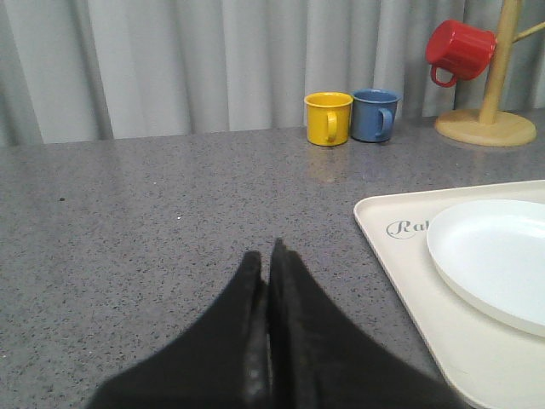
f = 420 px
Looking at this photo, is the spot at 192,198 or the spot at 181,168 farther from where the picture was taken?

spot at 181,168

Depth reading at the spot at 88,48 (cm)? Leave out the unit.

66.7

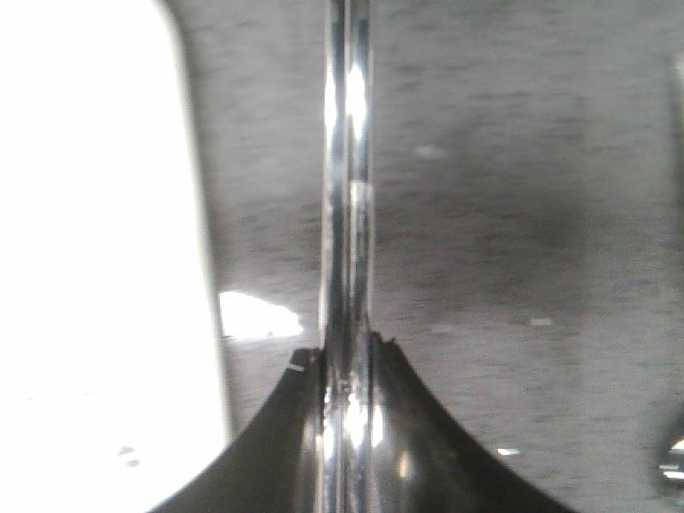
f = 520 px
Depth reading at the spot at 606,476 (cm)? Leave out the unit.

21.5

